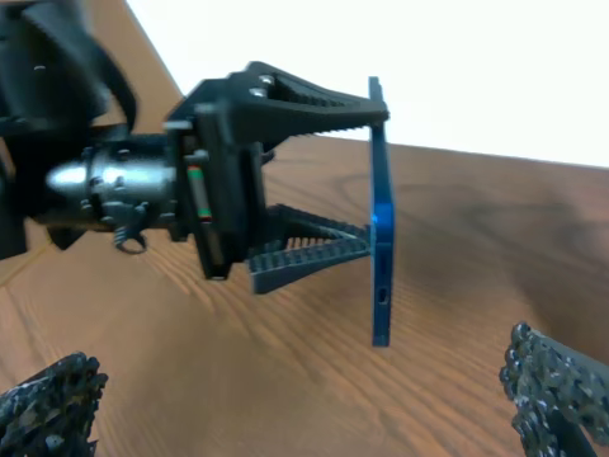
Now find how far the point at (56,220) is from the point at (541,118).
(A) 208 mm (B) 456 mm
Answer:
(B)
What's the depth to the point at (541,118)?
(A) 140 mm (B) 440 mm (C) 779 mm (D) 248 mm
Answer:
(B)
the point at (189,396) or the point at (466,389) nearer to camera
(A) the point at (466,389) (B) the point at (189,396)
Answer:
(A)
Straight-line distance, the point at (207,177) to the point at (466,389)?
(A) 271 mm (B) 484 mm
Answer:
(A)
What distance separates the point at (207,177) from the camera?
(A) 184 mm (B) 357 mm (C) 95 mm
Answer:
(A)
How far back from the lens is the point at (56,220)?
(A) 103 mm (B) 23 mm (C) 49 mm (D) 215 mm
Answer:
(D)
